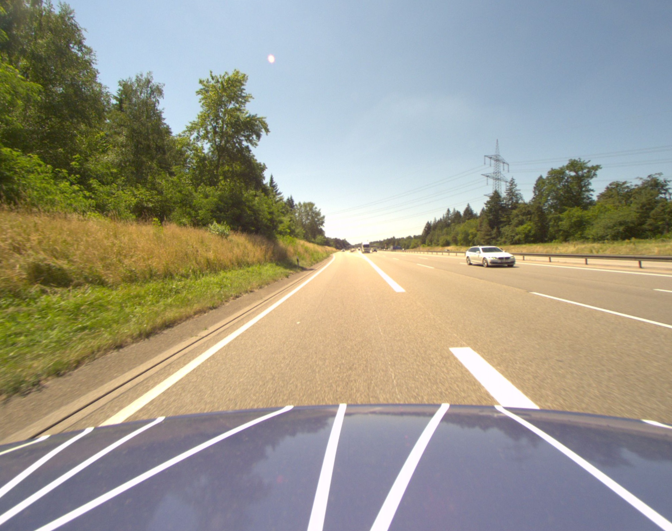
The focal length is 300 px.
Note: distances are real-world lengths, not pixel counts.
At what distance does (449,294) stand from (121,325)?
911 centimetres

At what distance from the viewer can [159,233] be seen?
455 inches

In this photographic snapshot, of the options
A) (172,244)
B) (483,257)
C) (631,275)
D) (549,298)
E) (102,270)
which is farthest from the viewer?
(483,257)

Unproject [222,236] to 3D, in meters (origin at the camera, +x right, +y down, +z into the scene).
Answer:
(-6.65, -1.73, 17.80)

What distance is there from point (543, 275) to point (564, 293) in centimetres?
616

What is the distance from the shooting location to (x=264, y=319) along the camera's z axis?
24.7 feet

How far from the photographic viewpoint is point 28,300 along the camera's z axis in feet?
18.2

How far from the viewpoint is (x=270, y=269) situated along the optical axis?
18.1 metres

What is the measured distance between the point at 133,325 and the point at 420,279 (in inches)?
476

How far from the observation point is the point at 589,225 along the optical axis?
255ft

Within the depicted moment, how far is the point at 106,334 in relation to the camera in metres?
5.38

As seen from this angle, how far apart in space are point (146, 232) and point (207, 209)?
36.5ft

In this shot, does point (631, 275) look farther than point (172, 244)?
Yes

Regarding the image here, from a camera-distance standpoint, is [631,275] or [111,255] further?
[631,275]

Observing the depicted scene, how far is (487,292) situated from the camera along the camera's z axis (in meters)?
10.4

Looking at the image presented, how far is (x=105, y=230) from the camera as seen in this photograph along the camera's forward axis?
31.2 feet

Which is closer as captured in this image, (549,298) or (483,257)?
(549,298)

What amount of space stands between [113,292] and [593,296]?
43.3ft

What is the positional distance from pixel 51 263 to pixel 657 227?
91.1 metres

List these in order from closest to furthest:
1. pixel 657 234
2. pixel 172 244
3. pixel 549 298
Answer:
pixel 549 298 → pixel 172 244 → pixel 657 234

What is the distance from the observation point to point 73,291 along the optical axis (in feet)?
21.6

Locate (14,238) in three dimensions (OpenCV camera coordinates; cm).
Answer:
(-688, -59, 663)

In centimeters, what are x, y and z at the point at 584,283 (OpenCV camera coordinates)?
(997, 70, 1194)
